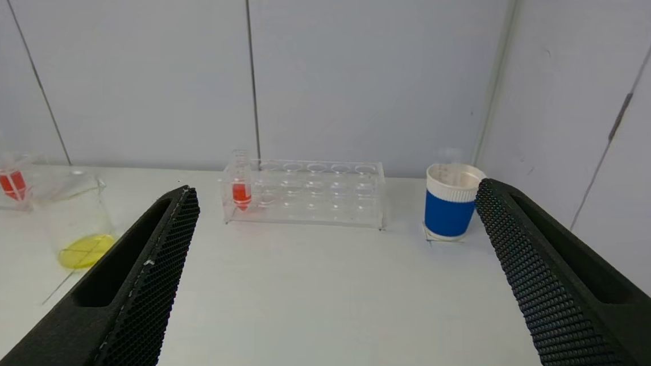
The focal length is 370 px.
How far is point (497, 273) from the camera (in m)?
0.456
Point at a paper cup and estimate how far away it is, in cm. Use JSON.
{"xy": [451, 191], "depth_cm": 46.5}
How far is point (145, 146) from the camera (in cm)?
71.6
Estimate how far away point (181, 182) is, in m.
0.666
